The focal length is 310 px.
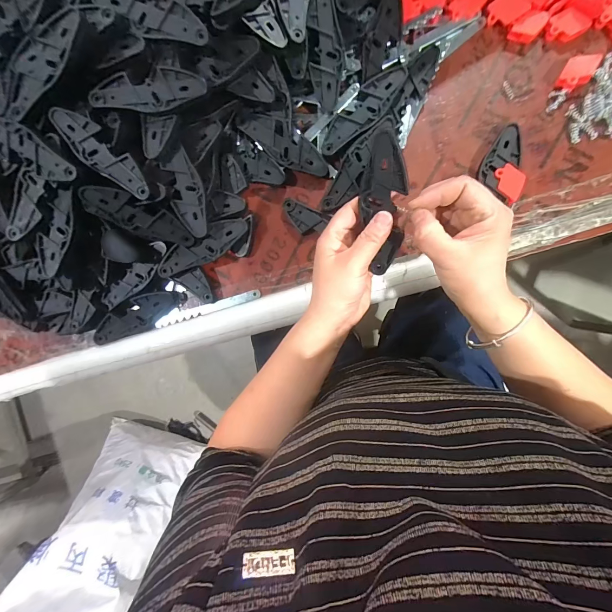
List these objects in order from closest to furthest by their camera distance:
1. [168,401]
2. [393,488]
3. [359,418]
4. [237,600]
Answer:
[237,600] < [393,488] < [359,418] < [168,401]

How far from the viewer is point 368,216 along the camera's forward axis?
28.2cm

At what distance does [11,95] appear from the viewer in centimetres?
32.5

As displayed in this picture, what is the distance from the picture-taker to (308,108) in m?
0.40

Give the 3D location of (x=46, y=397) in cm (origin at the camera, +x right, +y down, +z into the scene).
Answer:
(-99.7, 35.2, 117.9)

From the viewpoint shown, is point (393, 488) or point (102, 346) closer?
point (393, 488)

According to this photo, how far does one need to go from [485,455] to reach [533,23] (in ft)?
1.56

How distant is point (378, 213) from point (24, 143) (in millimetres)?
377

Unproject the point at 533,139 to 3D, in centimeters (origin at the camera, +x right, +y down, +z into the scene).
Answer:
(27.0, -19.8, 36.4)

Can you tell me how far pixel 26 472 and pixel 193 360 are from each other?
0.76 m

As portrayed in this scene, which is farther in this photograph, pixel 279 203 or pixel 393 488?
pixel 279 203

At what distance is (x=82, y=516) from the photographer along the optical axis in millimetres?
845

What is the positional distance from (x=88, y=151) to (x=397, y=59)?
374mm

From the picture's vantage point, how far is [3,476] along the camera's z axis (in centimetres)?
141.7

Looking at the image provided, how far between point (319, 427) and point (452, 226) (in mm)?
209

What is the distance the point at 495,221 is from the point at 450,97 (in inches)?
9.31

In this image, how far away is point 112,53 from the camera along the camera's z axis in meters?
0.32

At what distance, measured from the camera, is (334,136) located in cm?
37.5

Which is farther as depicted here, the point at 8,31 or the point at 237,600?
the point at 8,31

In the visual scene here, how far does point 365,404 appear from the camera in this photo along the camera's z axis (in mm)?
243

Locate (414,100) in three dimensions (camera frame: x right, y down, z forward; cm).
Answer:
(13.2, -25.0, 37.4)

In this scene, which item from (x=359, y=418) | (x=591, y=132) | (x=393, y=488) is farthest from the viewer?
(x=591, y=132)

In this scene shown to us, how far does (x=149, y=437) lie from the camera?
104.3cm
